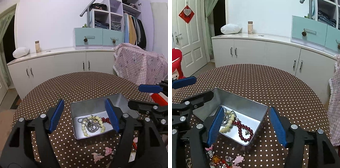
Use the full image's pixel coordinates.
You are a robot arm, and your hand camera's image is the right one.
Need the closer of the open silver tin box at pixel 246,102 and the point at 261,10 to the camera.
open silver tin box at pixel 246,102
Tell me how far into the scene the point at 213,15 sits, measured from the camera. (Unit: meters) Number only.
1.780
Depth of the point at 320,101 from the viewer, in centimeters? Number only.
28.3
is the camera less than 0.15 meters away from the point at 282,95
no
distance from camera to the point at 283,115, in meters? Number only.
0.244
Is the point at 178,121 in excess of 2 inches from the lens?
yes
